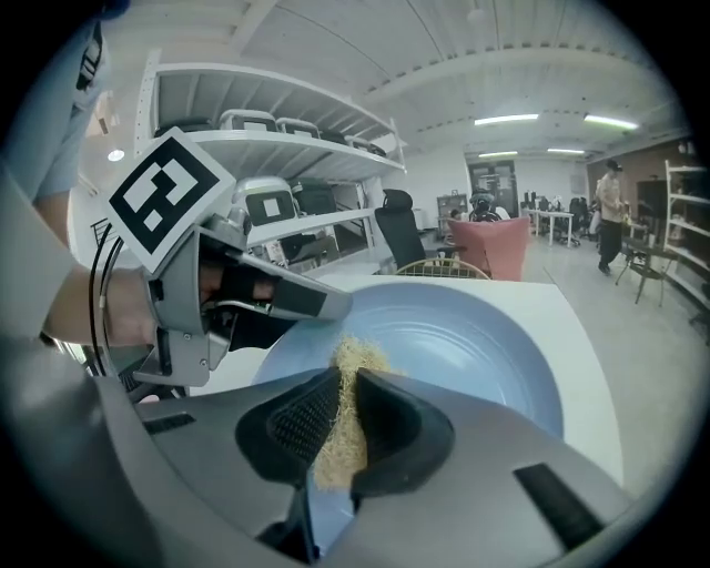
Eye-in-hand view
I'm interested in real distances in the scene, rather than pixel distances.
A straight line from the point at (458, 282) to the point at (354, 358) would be 39 centimeters long.
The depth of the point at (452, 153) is 334 centimeters.
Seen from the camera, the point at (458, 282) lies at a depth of 39 centimeters.
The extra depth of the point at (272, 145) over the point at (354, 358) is 50 centimeters.
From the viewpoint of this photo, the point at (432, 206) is 424 centimeters away.
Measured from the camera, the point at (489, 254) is 104 centimeters away.
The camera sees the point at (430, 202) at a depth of 421 centimeters.
